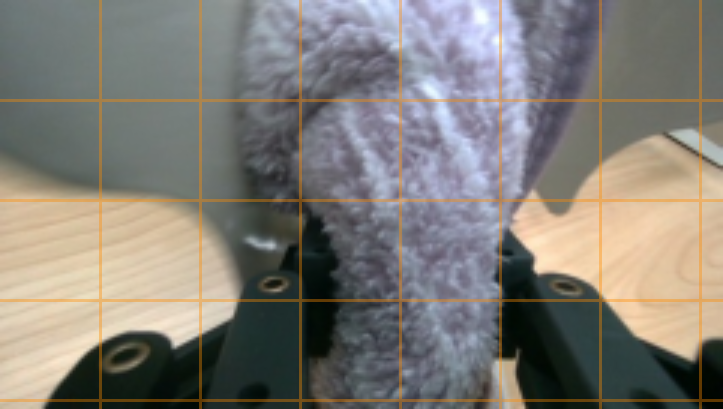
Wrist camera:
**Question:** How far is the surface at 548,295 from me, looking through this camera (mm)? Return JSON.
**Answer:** {"answer_mm": 69}

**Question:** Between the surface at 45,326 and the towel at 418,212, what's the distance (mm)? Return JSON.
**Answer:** {"answer_mm": 139}

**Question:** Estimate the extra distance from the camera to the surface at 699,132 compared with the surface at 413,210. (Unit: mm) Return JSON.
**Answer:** {"answer_mm": 176}

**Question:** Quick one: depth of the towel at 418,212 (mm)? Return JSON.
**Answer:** {"answer_mm": 71}

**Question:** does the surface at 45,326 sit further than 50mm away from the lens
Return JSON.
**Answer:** {"answer": true}

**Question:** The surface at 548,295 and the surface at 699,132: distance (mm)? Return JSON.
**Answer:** {"answer_mm": 271}

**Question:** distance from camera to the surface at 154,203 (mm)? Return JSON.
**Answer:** {"answer_mm": 164}

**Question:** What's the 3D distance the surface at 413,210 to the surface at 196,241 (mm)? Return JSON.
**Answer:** {"answer_mm": 116}

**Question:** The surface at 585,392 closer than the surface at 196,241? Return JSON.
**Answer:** {"answer": true}

